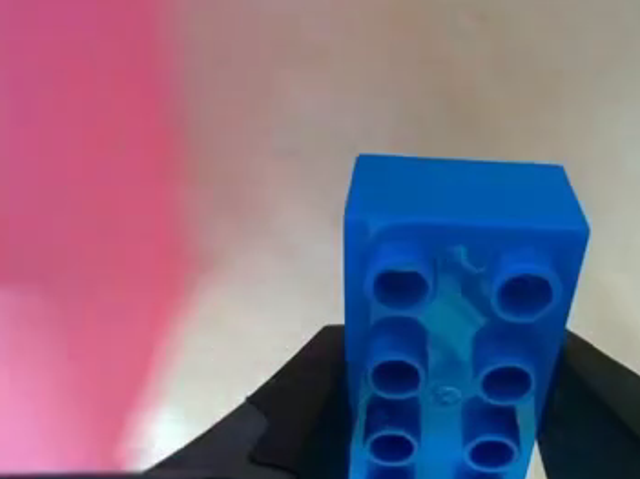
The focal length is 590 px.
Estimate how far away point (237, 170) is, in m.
0.144
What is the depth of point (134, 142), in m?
0.142
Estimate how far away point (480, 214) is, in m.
0.075
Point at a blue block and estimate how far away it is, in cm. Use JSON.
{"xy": [467, 232], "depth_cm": 7.4}
